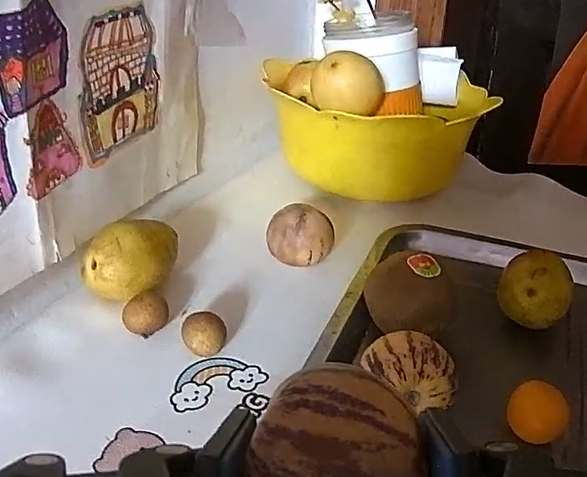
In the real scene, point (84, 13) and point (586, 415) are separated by 396 mm, point to point.
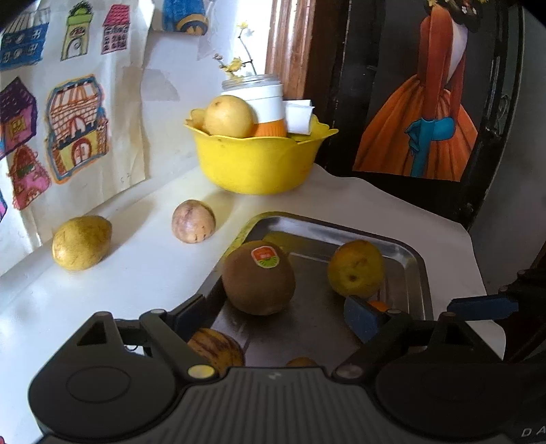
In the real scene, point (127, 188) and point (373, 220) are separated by 343 mm, point to point.
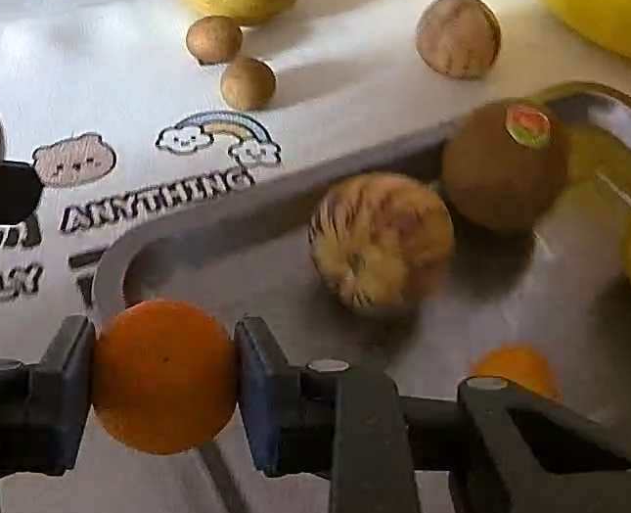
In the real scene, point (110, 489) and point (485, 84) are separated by 289 mm, point to point.
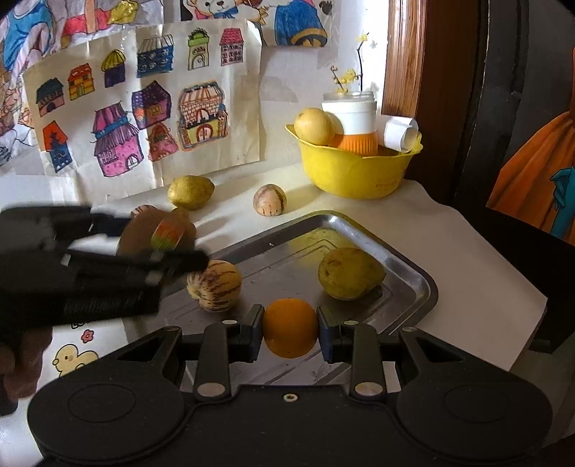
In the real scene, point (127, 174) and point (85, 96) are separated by 148 mm, point to point.
